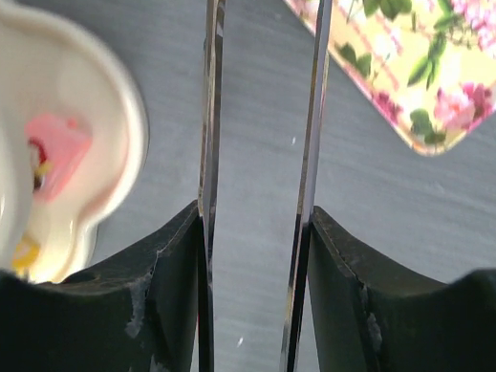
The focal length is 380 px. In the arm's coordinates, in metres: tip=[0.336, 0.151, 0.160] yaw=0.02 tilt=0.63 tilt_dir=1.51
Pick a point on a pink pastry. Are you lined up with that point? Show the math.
Pink pastry: at (60, 143)
Going straight down, the gripper lands at: (247, 144)
Error right in the picture ≈ -0.122 m
Error up in the picture ≈ 0.009 m
Picture right, in the arm's axes = (cos(yaw), sin(yaw)) = (cos(0.02), sin(0.02)) = (1.000, 0.020)
Picture up, in the arm's axes = (-sin(yaw), cos(yaw)) = (-0.020, 1.000)
Move = error right * picture right + error up * picture up = -0.122 * (1.000, 0.020) + 0.009 * (-0.020, 1.000) = (-0.122, 0.007) m
Goal = tip + move = (0.336, 0.151) + (-0.122, 0.007) = (0.214, 0.158) m
Length of the move = sqrt((-0.122)^2 + 0.007^2) = 0.122 m
Lined up (within 0.02 m)? 0.122 >= 0.02, so no
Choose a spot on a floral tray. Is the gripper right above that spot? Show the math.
Floral tray: at (444, 23)
Going straight down, the gripper lands at: (247, 144)
Error right in the picture ≈ 0.143 m
Error up in the picture ≈ 0.091 m
Picture right, in the arm's axes = (cos(yaw), sin(yaw)) = (cos(0.02), sin(0.02)) = (1.000, 0.020)
Picture up, in the arm's axes = (-sin(yaw), cos(yaw)) = (-0.020, 1.000)
Move = error right * picture right + error up * picture up = 0.143 * (1.000, 0.020) + 0.091 * (-0.020, 1.000) = (0.141, 0.094) m
Goal = tip + move = (0.336, 0.151) + (0.141, 0.094) = (0.477, 0.245) m
Length of the move = sqrt(0.141^2 + 0.094^2) = 0.169 m
Lined up (within 0.02 m)? 0.169 >= 0.02, so no
